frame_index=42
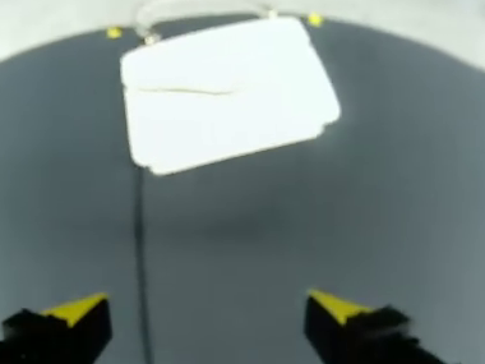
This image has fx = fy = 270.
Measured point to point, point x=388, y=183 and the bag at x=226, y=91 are 224 millimetres apart.
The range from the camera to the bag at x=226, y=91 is 236 millimetres.
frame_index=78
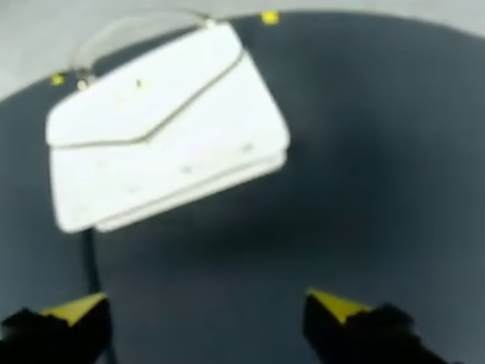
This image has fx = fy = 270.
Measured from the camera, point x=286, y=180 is 241 millimetres away.
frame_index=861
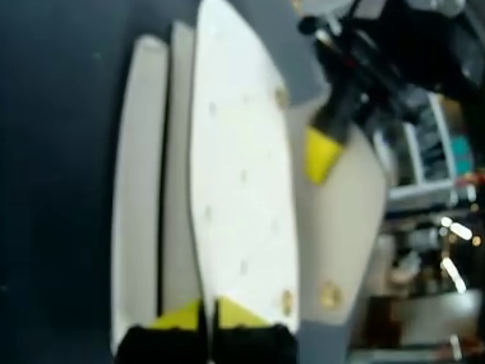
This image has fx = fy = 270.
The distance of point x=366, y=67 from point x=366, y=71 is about 6 millimetres.
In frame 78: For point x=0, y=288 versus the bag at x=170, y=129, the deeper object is point x=0, y=288.
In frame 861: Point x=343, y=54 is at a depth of 164 millimetres.
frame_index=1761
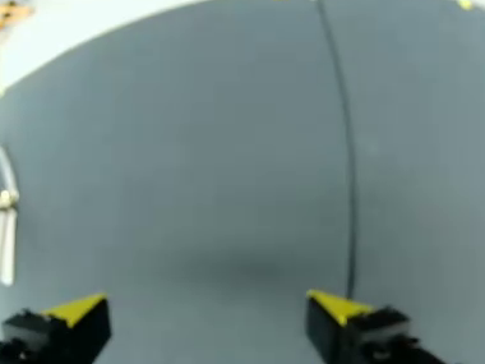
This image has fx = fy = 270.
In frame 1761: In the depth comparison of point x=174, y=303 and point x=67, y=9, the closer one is point x=174, y=303.
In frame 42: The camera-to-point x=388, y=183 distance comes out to 306 millimetres.
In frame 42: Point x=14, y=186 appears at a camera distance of 278 millimetres.
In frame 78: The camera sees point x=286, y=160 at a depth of 243 millimetres.
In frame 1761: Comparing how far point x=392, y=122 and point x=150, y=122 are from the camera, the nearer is point x=392, y=122.
